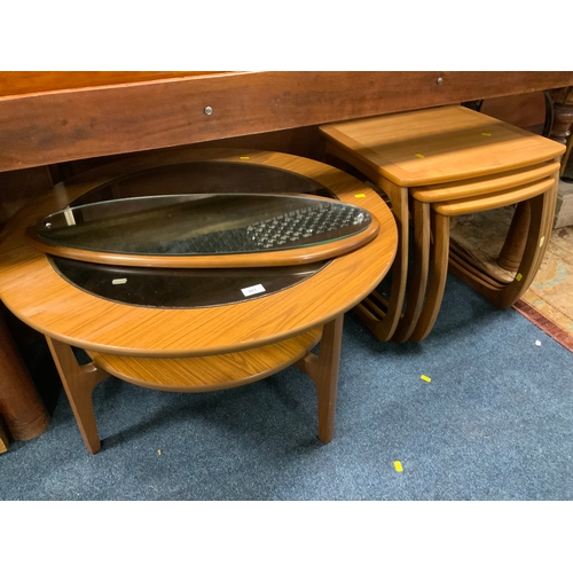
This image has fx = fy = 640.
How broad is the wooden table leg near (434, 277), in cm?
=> 3.7
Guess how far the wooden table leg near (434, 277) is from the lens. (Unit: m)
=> 1.441
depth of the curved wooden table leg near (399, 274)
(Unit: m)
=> 1.425
